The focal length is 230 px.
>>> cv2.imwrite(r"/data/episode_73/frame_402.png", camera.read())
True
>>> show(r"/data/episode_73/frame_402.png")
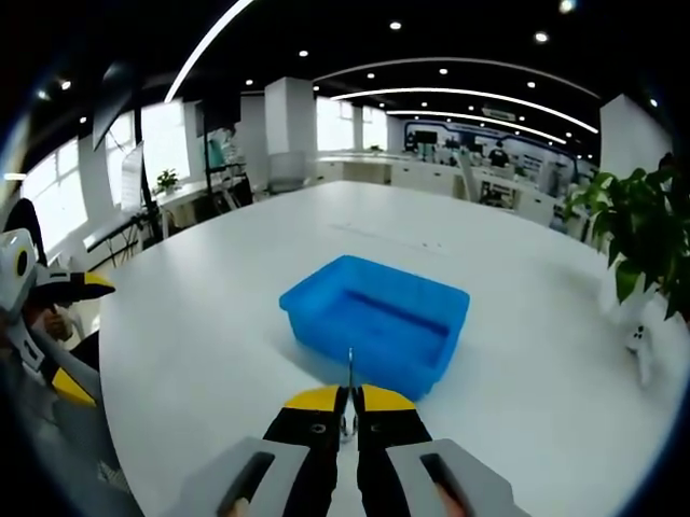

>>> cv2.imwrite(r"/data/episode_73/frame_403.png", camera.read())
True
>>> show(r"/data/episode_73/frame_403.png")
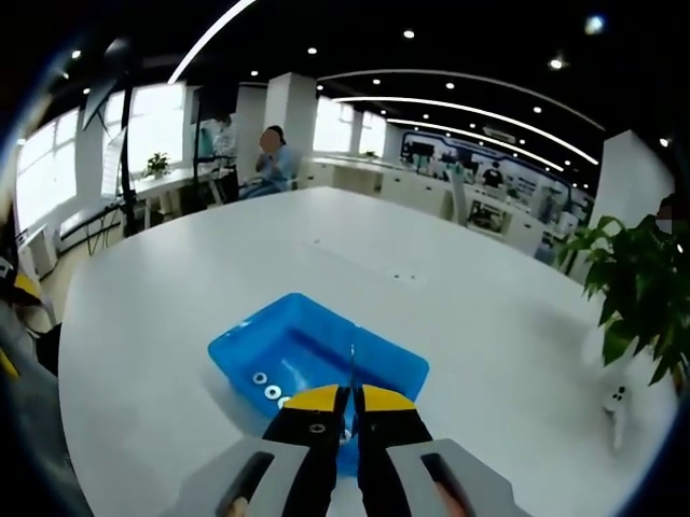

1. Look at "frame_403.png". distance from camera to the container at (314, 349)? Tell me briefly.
0.247 m, roughly.
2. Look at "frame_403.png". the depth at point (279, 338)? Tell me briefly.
That's 0.245 m.
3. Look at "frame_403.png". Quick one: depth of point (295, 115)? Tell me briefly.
Approximately 3.098 m.
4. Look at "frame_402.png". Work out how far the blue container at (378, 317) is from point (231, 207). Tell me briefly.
It comes to 2.310 m.
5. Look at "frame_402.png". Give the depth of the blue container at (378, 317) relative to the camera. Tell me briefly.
Around 0.271 m.
